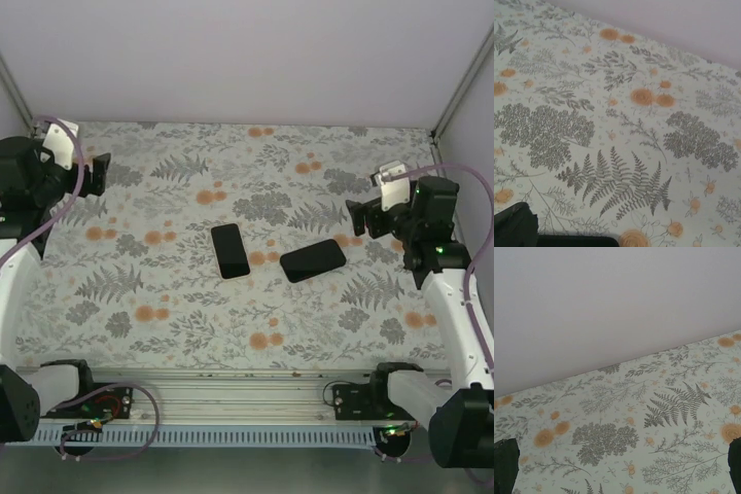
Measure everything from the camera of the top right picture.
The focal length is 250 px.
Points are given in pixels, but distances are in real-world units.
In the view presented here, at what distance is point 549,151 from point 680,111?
216 mm

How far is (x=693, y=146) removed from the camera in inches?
14.90

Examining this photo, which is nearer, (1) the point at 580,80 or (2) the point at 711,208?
(2) the point at 711,208

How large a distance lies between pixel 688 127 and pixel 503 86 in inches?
12.26

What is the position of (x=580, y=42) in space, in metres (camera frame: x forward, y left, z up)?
(0.512, 0.072, 0.161)

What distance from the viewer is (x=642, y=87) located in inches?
17.54

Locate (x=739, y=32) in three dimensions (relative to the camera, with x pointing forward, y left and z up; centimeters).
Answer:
(43.7, -22.4, 16.9)

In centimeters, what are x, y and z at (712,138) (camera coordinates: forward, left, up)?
(38.6, -15.3, -2.5)

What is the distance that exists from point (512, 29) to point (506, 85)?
0.153 m

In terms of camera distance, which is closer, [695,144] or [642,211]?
[642,211]

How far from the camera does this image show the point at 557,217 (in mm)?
318

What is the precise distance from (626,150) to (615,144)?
0.019 m

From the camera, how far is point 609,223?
31.3 centimetres

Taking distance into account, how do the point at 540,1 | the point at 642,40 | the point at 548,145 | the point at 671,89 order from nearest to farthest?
the point at 548,145, the point at 671,89, the point at 642,40, the point at 540,1

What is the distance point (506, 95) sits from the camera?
1.401ft

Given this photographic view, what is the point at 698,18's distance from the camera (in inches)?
17.98

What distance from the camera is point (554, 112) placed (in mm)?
410

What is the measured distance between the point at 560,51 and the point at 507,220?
1.474 feet

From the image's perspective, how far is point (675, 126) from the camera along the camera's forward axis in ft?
1.309

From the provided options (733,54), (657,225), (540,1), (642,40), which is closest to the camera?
(657,225)

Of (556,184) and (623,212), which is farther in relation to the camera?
(556,184)

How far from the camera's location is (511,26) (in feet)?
1.746

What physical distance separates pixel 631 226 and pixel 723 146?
189 mm
